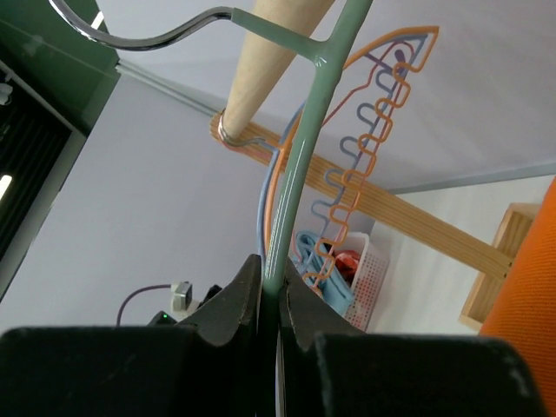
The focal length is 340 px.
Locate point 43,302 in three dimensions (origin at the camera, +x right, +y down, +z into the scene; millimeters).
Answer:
(-670, 262, 963)

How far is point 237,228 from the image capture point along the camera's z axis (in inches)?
43.54

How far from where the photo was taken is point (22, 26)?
1860 mm

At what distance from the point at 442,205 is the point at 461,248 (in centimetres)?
32.5

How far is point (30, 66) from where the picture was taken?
7.380ft

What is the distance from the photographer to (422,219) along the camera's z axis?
0.55 metres

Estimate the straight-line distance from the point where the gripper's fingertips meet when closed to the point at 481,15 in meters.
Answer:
0.45

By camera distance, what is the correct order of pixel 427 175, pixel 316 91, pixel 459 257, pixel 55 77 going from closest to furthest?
pixel 316 91 → pixel 459 257 → pixel 427 175 → pixel 55 77

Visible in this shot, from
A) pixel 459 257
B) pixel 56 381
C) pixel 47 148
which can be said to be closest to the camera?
pixel 56 381

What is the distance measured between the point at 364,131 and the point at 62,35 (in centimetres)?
181.9

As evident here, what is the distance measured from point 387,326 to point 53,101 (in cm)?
296.6

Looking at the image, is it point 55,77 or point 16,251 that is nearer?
point 55,77

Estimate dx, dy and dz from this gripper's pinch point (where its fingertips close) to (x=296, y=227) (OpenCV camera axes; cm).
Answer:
(6.8, 3.4, 101.3)

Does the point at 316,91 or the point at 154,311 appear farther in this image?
the point at 154,311

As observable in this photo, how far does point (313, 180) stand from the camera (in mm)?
507

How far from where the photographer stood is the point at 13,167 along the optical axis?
8.976 feet

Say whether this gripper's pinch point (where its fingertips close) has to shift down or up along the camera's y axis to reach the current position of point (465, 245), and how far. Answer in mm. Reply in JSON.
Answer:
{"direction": "down", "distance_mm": 37}

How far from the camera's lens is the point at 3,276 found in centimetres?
293.1

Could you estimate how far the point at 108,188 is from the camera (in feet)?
3.31

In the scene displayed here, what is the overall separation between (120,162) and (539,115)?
1011 millimetres

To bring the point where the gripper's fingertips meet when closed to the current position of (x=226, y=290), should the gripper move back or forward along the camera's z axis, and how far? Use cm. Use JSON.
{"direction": "back", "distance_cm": 4.9}

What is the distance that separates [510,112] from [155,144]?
90.2 centimetres

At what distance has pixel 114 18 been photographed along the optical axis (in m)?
0.78

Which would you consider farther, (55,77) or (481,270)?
(55,77)

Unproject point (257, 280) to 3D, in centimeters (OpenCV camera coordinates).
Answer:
(-0.6, 2.2, 10.9)

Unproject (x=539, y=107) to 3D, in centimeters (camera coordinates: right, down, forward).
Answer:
(40.3, -16.0, 51.7)
